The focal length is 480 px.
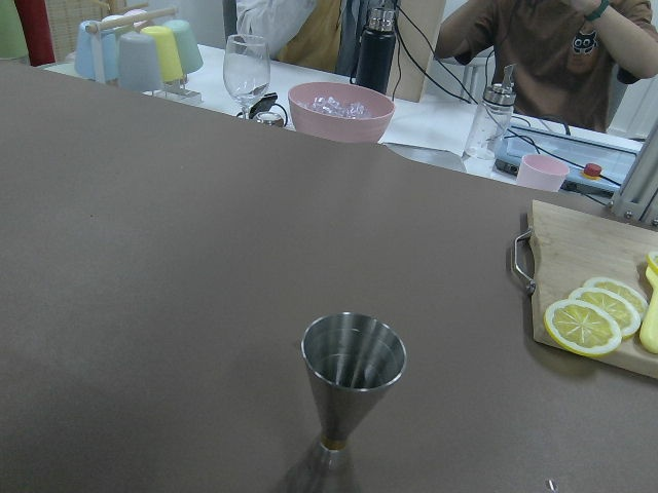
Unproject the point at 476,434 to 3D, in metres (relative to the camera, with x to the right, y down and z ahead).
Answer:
(0.099, 0.125, 0.320)

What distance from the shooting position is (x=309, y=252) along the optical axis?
1.527ft

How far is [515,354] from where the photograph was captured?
0.39 metres

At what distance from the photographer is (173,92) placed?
1013mm

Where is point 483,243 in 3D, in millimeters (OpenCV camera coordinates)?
(166, -6, 515)

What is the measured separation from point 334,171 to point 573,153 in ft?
2.05

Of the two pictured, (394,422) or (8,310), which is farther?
(8,310)

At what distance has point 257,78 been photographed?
79.0cm

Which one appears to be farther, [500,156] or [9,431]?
[500,156]

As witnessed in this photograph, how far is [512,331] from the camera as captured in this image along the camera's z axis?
0.41 m

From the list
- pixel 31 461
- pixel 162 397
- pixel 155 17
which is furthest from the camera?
pixel 155 17

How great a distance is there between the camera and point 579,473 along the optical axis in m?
0.31

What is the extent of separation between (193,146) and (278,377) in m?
0.39

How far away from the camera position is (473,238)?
52.0 cm

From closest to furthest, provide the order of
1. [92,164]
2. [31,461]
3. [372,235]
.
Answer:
1. [31,461]
2. [372,235]
3. [92,164]

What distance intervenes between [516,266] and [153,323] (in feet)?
1.11

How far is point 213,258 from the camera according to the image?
0.44m

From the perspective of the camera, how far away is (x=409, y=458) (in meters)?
0.30

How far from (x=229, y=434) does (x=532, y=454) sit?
0.645 feet

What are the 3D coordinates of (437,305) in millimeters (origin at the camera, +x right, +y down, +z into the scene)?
(96, 50, 424)

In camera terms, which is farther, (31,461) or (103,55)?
(103,55)

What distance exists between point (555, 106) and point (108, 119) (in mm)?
1301

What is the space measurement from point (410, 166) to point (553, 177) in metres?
0.26
